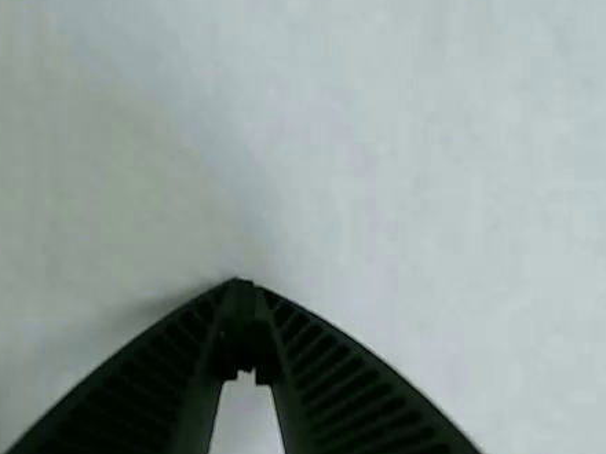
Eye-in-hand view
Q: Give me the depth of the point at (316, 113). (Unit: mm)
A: about 121 millimetres
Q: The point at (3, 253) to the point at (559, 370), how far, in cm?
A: about 11.8 centimetres
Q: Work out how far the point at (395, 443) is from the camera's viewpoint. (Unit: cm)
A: about 8.6 centimetres
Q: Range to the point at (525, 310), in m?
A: about 0.132 metres
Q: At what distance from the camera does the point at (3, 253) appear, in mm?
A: about 122 millimetres
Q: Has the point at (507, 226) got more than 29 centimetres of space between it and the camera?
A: no
